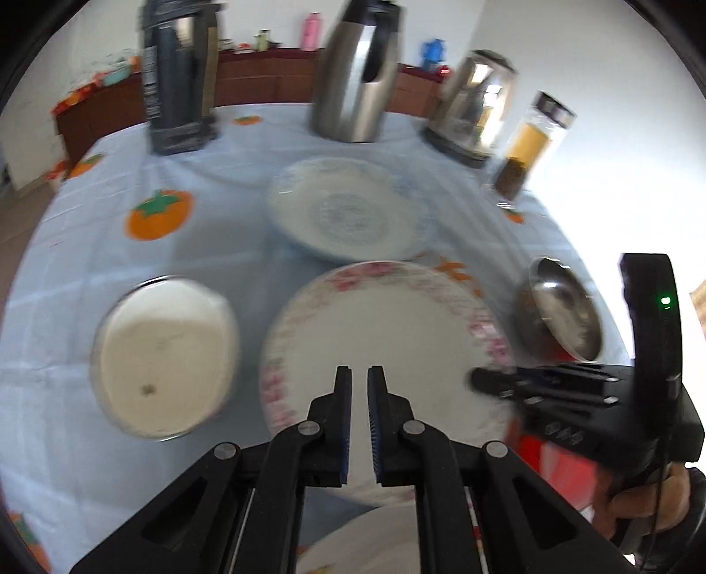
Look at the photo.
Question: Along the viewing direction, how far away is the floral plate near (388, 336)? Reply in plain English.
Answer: The range from the camera to the floral plate near (388, 336) is 21.0 cm.

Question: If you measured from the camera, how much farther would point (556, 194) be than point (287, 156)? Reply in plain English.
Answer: The camera's distance to point (556, 194) is greater than its distance to point (287, 156) by 11.6 cm.

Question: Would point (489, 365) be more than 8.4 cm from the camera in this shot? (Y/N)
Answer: Y.

